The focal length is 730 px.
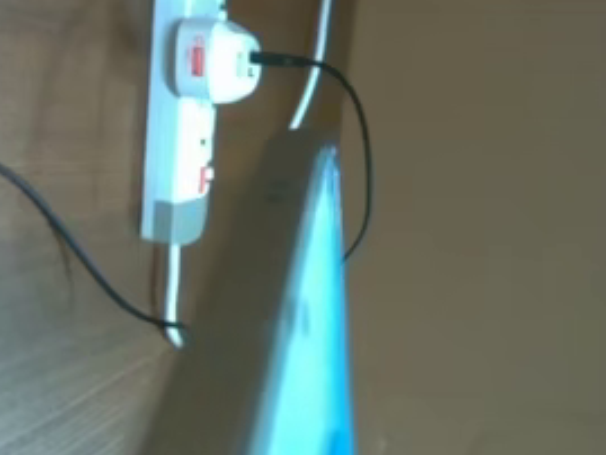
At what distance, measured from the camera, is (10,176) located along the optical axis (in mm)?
378

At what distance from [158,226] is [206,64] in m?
0.116

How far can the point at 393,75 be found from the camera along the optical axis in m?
0.831

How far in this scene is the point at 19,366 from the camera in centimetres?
40.5

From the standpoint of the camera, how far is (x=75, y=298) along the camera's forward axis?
444mm

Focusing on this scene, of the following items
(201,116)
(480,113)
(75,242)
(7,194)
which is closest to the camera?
(7,194)

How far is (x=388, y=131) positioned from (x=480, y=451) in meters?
0.411

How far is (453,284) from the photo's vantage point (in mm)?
854

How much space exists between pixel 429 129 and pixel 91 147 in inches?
18.82

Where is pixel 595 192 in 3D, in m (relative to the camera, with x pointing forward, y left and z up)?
(0.778, -0.317, 0.037)

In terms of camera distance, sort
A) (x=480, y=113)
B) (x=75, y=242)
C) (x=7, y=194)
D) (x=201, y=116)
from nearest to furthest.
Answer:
(x=7, y=194) → (x=75, y=242) → (x=201, y=116) → (x=480, y=113)

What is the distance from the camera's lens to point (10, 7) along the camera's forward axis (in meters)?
0.361

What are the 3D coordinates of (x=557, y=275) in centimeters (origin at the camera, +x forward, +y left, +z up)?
(80.9, -28.8, -5.5)

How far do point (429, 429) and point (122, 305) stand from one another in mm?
536

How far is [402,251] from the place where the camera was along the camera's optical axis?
0.868 meters

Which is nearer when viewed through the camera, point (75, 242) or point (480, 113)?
point (75, 242)

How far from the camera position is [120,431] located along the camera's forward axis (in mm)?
521

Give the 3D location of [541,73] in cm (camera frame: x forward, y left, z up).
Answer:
(77.4, -25.3, 16.2)

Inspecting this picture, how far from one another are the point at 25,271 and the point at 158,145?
0.425 ft

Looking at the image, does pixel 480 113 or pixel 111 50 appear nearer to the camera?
pixel 111 50

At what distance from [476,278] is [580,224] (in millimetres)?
131

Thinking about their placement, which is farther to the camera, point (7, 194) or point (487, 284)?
point (487, 284)

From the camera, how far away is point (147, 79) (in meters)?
0.480
